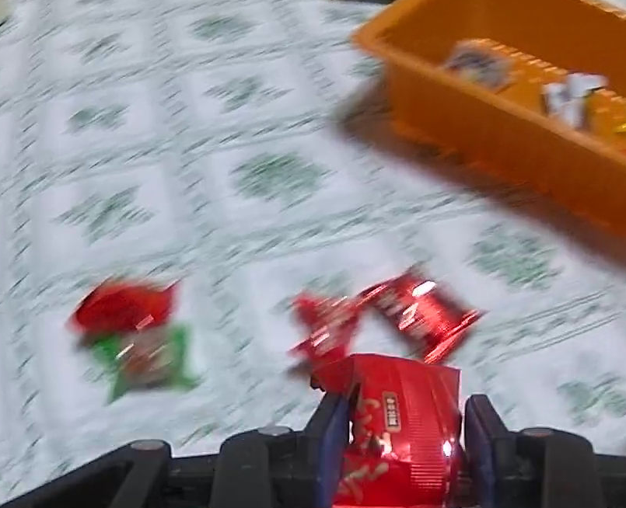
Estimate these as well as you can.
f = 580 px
Question: How much extra distance from the camera does the surface at column 487, row 326 have compared with the surface at column 395, row 460 in millimetres? Leave out the unit.
Answer: 139

Question: What's the z-distance of the surface at column 1, row 88 from the camera in millimetres? Leave out the unit.
Answer: 369

Question: Please give distance of the surface at column 395, row 460 from the surface at column 1, row 88. Give it in millimetres. Leave out the unit.
Answer: 384

Question: distance the surface at column 228, row 262 and the surface at column 47, row 340
Give it in millimetres. Leave out the unit.
Answer: 97

Question: Looking at this photo, would you say the surface at column 47, row 340 is nearer to the camera than the surface at column 539, row 92? Write 1 for yes and 0 for no.
Answer: 1

Question: Find the distance between the surface at column 166, row 215 and the camera. Give it in millimetres. Leave out the unit.
Answer: 301

Question: Can you tell how far the surface at column 228, row 262 is from the camera in millimetres? Leave out the unit.
Answer: 284

